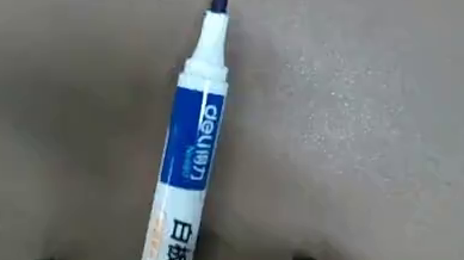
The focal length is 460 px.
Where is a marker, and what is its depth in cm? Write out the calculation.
Position in the image: (200, 86)
Endpoints: (157, 187), (204, 197)
Size in pixels = √((204 - 157)² + (197 - 187)²) = 48 px
Real size ≈ 1.4 cm
Distance from the camera = focal length · real size / size in pixels = 460 · 1.4 / 48 = 13.4 cm
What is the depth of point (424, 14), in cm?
14.2
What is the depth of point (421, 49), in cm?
14.2
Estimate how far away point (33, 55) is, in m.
0.144
